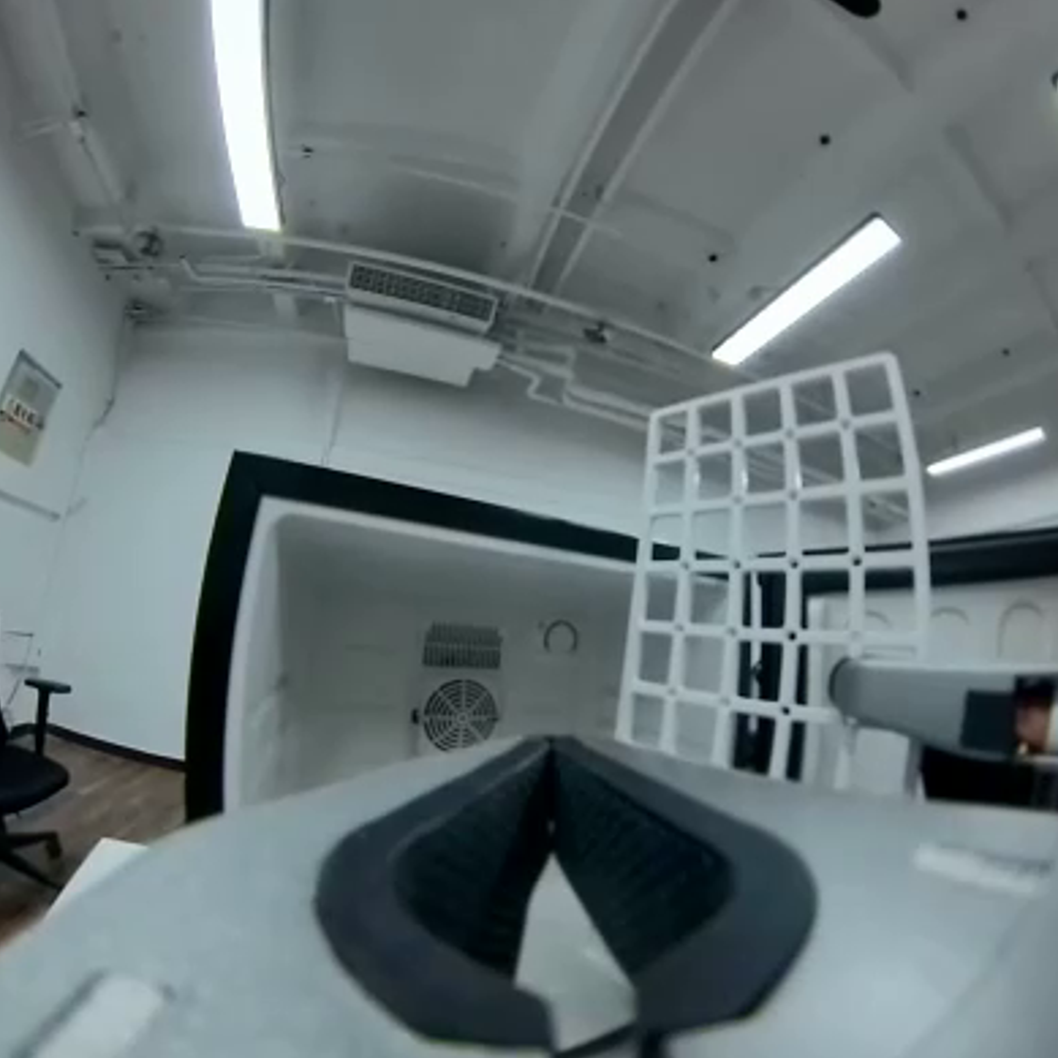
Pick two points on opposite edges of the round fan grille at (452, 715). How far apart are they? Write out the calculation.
Actual size ≈ 7.9 cm
Endpoints: (422, 715), (496, 715)
Size in the image = 496 - 422 = 74 px
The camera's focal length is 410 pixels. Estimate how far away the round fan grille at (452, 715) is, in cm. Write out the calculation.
Depth = focal length * actual size / size in the image = 410 * 7.9 / 74 = 43.8 cm
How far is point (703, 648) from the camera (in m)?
0.359
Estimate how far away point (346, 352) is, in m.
2.608
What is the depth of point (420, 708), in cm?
40.0
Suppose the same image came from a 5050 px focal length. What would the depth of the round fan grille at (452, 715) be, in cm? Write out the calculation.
Depth = focal length * actual size / size in the image = 5050 * 7.9 / 74 = 539.1 cm
